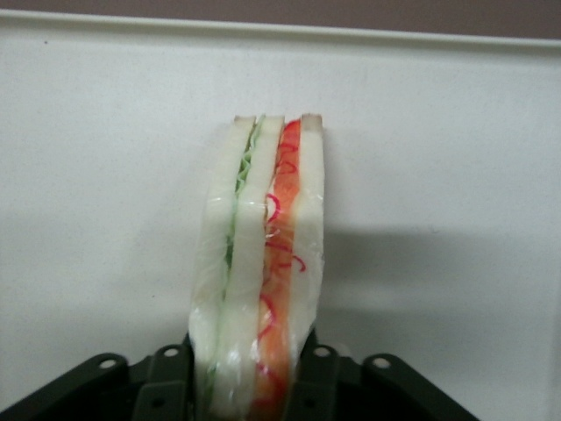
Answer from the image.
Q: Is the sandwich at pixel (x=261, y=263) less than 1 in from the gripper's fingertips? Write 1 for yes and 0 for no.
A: 0
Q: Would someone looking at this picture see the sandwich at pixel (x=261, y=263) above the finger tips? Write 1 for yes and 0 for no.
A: 1
